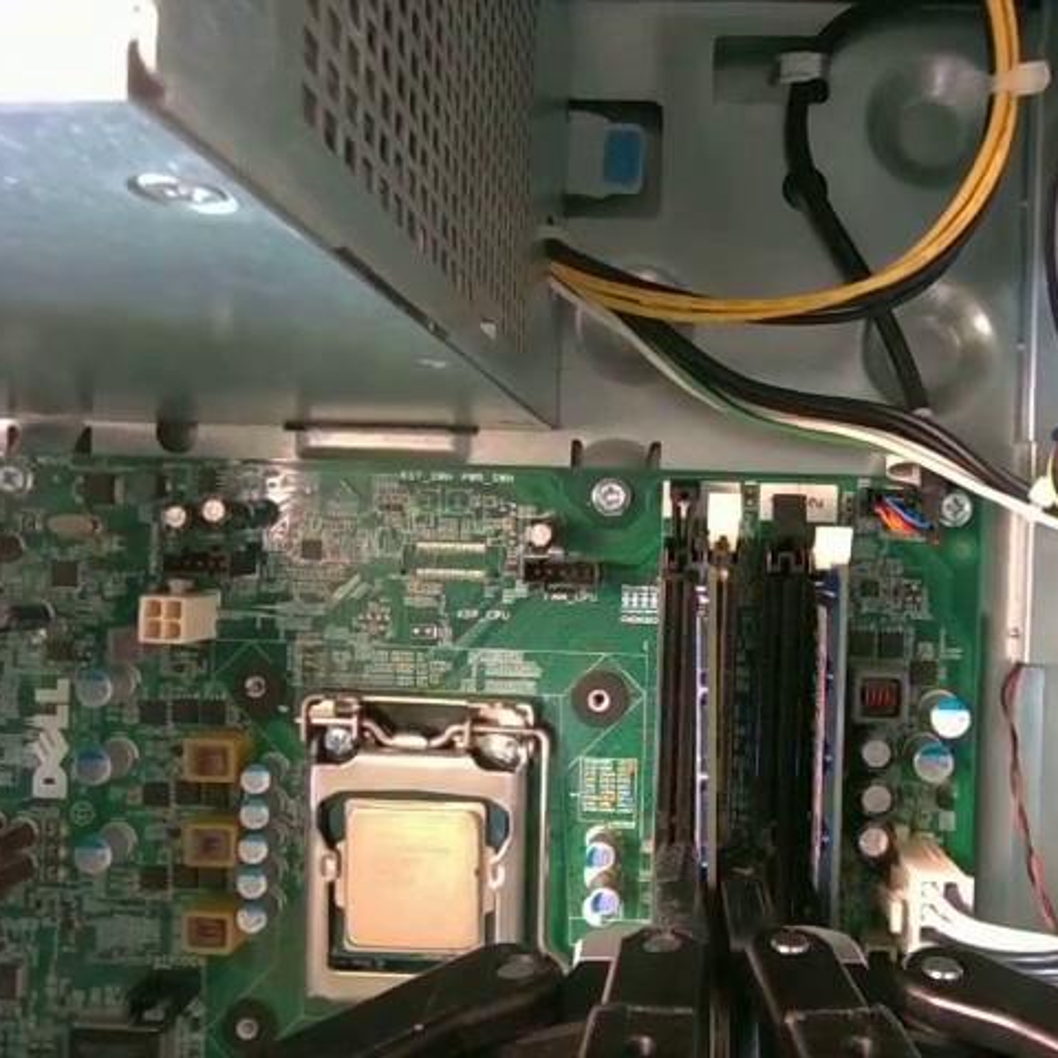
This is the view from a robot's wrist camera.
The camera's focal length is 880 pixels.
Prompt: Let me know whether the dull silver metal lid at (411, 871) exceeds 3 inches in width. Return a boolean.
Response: false

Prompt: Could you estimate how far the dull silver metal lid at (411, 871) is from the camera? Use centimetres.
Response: Maybe 18.2 centimetres.

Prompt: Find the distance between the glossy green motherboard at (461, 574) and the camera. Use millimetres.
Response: Close to 187 millimetres.

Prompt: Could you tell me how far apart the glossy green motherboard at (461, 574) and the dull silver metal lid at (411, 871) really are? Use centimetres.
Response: That's roughly 6.3 centimetres.

